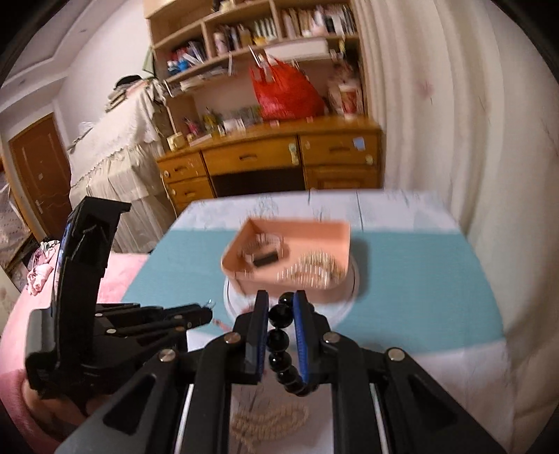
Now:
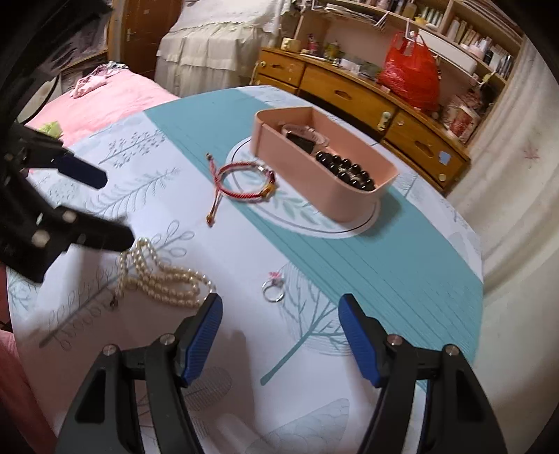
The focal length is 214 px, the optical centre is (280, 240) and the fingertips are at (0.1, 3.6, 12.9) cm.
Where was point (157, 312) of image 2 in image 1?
[286, 445]
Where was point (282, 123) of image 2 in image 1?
[240, 250]
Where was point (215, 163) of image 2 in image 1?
[225, 324]
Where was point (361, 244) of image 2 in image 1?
[363, 305]
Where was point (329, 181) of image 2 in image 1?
[314, 290]
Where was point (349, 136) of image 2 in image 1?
[294, 225]
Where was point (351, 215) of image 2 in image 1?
[343, 292]
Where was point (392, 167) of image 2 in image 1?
[342, 226]
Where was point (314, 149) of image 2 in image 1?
[279, 257]
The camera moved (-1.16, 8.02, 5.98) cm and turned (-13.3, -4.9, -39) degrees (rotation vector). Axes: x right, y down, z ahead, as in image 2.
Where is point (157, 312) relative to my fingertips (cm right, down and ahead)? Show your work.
In image 1: (286, 445)
Lens distortion: too large to triangulate
Depth by eye ≈ 13.0 cm
Right of the camera ≈ -8.9 cm
Down from the camera ≈ 5.2 cm
Offset = (right, down, depth) − fingertips = (-8.9, 5.2, 13.0) − (0.1, 3.6, 12.9) = (-9.0, 1.6, 0.1) cm
Between the fingers? no
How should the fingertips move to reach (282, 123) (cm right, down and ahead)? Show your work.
In image 1: (240, 250)
Lens distortion: too large to triangulate
Depth by eye ≈ 27.8 cm
Right of the camera ≈ 0.3 cm
Down from the camera ≈ -17.0 cm
Offset = (right, down, depth) − fingertips = (0.3, -17.0, 27.8) − (0.1, 3.6, 12.9) = (0.2, -20.6, 14.9) cm
Between the fingers? no
